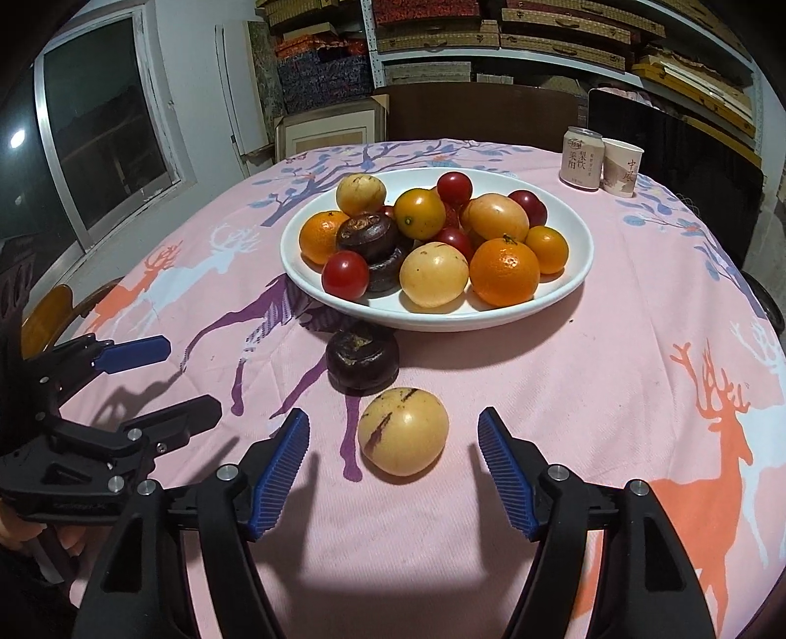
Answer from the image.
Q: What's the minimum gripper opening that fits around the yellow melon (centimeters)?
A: 3.8 cm
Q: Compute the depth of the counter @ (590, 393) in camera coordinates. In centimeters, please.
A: 14.1 cm
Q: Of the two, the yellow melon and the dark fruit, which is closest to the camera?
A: the yellow melon
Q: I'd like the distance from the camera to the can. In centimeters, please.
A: 31.1 cm
